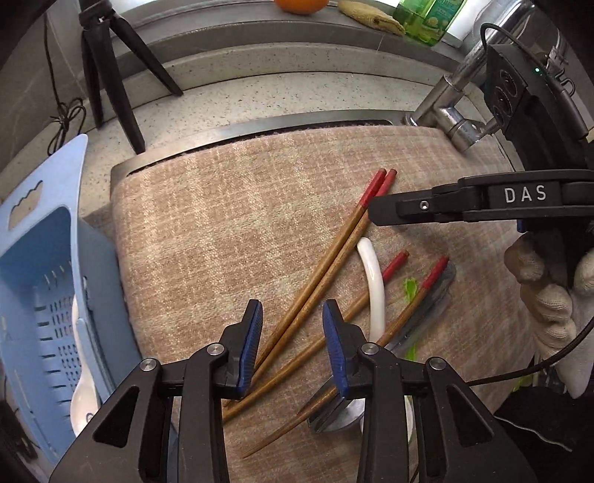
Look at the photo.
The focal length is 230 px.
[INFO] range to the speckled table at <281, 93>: 0.241 meters.
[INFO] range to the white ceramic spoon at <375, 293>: 0.140 meters.
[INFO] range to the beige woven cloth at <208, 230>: 0.147 meters.
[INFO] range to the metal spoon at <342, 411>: 0.114 meters.
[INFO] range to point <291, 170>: 0.168 meters.
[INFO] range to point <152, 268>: 0.134 meters.
